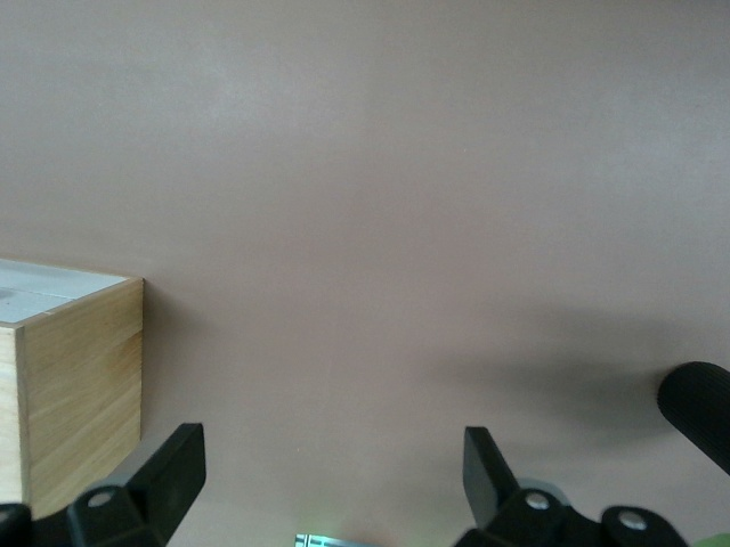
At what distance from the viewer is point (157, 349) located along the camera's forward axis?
0.617 metres

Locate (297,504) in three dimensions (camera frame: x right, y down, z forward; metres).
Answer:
(-0.106, 0.345, 0.660)

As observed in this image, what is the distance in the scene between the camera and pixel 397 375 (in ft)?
1.974

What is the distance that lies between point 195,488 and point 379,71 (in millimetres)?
490

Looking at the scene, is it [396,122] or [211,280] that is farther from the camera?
[211,280]

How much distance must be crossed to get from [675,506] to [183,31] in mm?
907

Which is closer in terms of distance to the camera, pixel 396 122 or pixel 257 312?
pixel 396 122

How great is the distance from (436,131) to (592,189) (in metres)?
0.202

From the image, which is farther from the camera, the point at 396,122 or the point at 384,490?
the point at 384,490

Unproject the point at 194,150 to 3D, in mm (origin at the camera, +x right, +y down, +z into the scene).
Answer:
(-218, -156, 552)

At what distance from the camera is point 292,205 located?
0.559 meters

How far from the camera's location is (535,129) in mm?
521

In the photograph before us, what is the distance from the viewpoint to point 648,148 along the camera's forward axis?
1.696 feet

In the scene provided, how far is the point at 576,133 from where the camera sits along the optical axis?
20.42 inches

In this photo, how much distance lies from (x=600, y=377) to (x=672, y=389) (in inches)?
3.29

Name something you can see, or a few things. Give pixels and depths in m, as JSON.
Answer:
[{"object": "casing", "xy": [70, 386], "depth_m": 0.480}]

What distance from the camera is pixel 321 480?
64.7 centimetres

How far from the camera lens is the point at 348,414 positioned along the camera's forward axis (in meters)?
0.620
